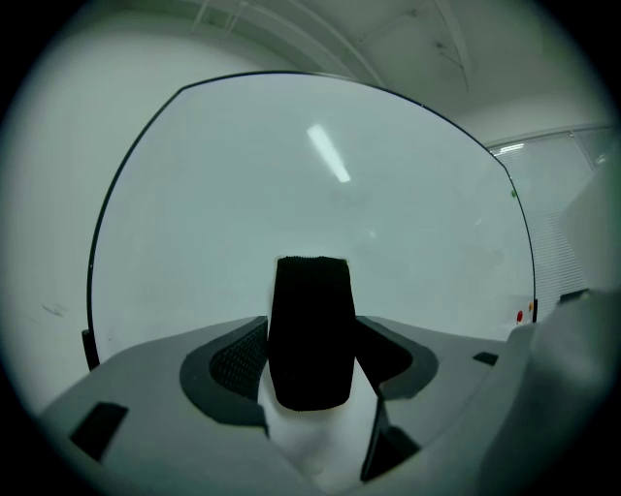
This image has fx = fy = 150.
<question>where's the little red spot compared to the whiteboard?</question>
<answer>it's on the whiteboard, near its lower right edge.</answer>
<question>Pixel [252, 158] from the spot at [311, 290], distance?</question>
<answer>~15.6 centimeters</answer>
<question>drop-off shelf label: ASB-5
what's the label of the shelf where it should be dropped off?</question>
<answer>the drop-off shelf label is ASB-5.</answer>
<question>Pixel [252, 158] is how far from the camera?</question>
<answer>~14.5 centimeters</answer>
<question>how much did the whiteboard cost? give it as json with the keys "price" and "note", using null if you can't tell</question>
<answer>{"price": null, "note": "can't tell the price from the photo"}</answer>
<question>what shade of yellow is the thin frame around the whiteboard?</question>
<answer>it's not yellow, it's black</answer>
